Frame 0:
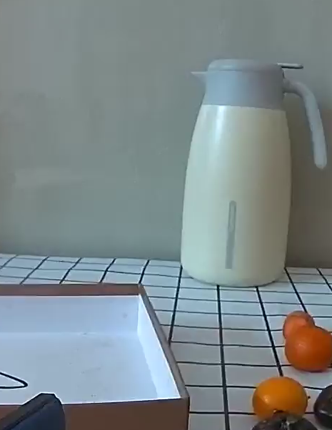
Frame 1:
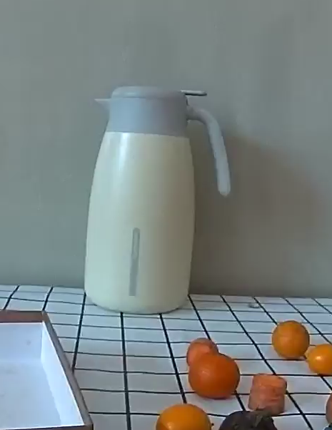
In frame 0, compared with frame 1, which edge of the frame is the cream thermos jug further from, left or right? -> left
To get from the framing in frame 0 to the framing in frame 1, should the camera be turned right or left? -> right
